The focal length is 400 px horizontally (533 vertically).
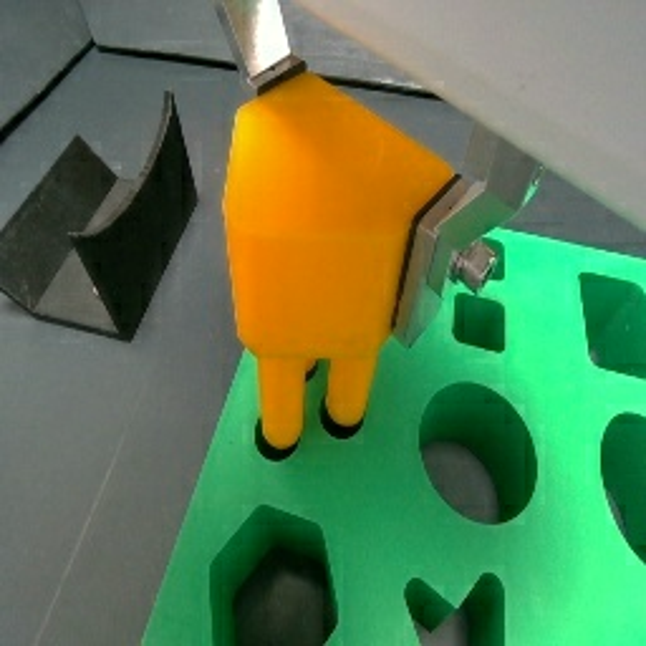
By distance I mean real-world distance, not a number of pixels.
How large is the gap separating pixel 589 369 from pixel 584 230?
6.32 inches

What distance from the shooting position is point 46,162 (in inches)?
14.94

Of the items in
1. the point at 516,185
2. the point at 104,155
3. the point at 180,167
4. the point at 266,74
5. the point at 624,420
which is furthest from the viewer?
the point at 104,155

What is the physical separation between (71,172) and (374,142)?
11.68 inches

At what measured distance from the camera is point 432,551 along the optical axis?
0.160 meters

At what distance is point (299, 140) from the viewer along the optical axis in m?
0.131

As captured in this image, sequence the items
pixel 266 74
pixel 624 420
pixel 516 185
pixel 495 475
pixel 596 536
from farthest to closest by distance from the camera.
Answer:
pixel 495 475 > pixel 624 420 > pixel 596 536 > pixel 266 74 > pixel 516 185

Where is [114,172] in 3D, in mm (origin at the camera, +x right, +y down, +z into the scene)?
(-188, -108, 368)

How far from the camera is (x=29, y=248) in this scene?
0.289 m

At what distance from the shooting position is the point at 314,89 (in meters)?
0.140

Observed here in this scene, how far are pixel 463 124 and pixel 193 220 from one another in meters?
0.268

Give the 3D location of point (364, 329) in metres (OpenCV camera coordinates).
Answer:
(0.017, 0.001, 0.138)

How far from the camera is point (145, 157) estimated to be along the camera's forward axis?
0.378 metres

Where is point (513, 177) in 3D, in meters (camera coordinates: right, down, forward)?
(0.047, -0.026, 0.093)

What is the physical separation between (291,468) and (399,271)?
3.50 inches

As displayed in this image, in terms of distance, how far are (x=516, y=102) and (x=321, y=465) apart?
14.0 centimetres

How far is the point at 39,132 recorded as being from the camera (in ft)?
1.328

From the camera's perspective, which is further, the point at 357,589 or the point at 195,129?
the point at 195,129

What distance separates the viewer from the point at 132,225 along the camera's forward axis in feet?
0.856

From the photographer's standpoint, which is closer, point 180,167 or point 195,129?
point 180,167

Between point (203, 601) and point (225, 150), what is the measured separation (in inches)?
12.21

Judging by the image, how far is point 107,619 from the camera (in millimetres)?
196

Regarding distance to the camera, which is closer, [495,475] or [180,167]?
[495,475]
